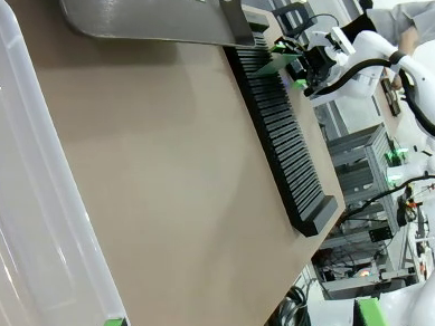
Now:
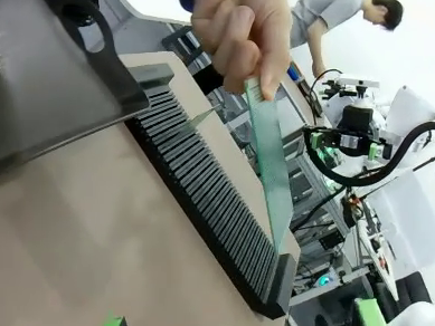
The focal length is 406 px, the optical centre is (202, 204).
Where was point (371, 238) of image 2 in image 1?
[418, 241]
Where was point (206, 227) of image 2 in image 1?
[269, 143]
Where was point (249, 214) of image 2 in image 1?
[307, 153]
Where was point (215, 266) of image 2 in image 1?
[270, 176]
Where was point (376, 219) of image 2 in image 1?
[426, 225]
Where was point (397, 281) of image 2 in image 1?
hidden
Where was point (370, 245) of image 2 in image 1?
[415, 248]
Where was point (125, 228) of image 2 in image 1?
[209, 117]
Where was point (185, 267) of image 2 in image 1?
[246, 164]
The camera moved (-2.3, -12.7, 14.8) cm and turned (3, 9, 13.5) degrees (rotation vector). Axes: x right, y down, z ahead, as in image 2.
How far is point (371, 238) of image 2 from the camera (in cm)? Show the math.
Same point in image 1: (418, 241)
Lens distortion: too large to triangulate
Estimated depth ~ 241.5 cm
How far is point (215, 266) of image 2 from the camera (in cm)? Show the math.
Same point in image 1: (270, 176)
Lens distortion: small
Corrected for the turn = (270, 176) rotated by (-3, -9, -13.5) degrees = (200, 190)
Shift in y = 190 - 266 = -76 px
Pixels from centre = 190 - 204 = -14 px
Depth = (focal length * move down - pixels from centre * move ahead) / shift = (406 * (-12.7) - (-14) * 14.8) / (-76) = (-5156.2 - (-207.2)) / (-76) = -4949 / (-76) = 65.1 cm
